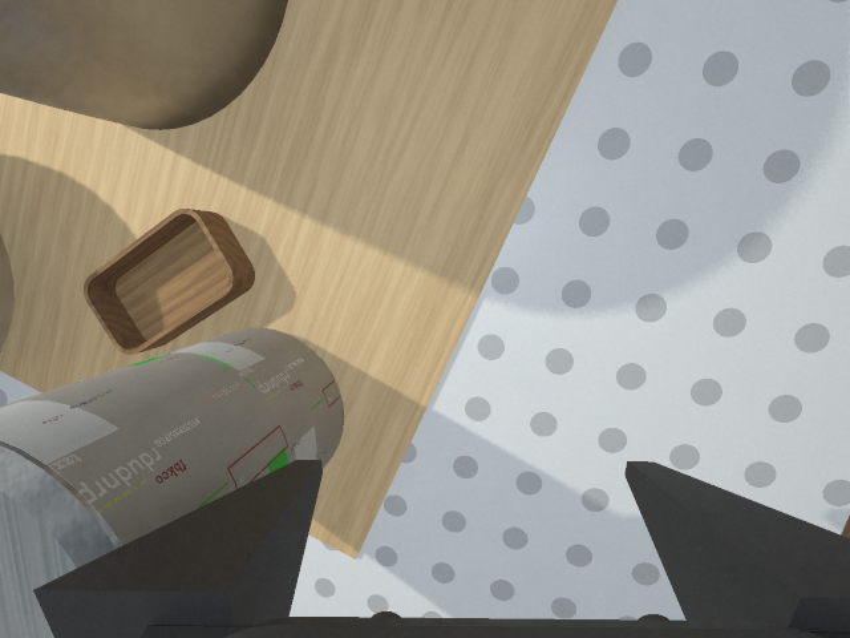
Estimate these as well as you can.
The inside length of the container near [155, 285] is 6cm.
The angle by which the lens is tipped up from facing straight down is 14 degrees.
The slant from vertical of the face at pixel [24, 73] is 2 degrees.
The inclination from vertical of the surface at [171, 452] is 0 degrees.
